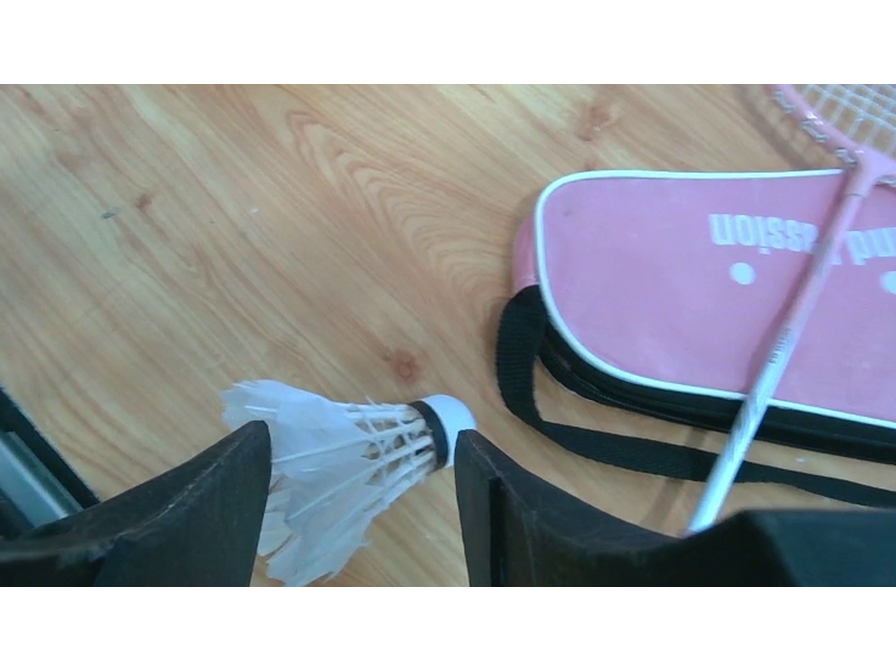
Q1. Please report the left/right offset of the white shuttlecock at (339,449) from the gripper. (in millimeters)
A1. Estimate: 6 mm left.

